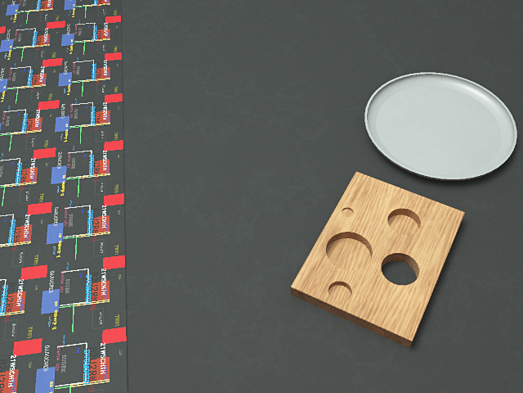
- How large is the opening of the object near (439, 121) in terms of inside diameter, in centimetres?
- About 16.7 cm
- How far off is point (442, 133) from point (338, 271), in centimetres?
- About 23.6 cm
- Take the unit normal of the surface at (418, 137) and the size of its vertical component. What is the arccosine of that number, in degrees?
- About 0 deg
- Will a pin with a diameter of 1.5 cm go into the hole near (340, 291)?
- Yes
